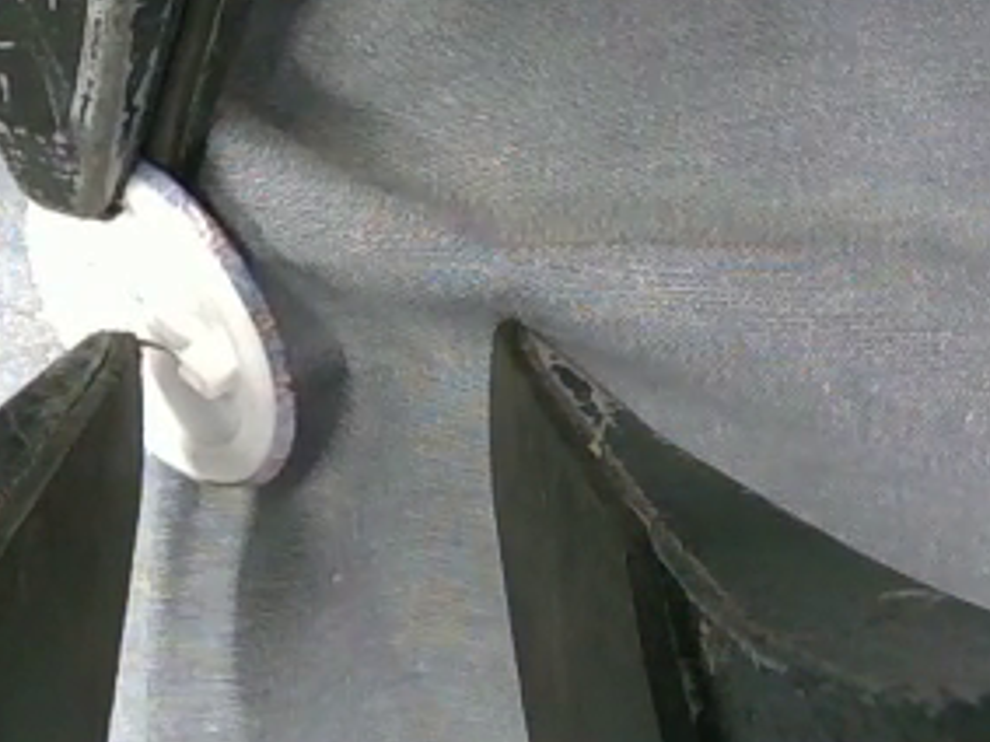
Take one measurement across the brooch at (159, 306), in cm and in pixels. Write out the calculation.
True size: about 3.4 cm
Edge pixels: (88, 220), (284, 458)
Apparent size = sqrt((284 - 88)^2 + (458 - 220)^2) = 308 px
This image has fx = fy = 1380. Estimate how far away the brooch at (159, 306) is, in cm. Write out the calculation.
Distance = focal length * true size / apparent size = 1380 * 3.4 / 308 = 15.2 cm
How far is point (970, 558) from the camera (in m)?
0.14
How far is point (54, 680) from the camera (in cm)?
10.1
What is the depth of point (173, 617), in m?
0.17
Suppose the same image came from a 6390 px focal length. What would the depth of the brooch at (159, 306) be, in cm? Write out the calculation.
Distance = focal length * true size / apparent size = 6390 * 3.4 / 308 = 70.5 cm
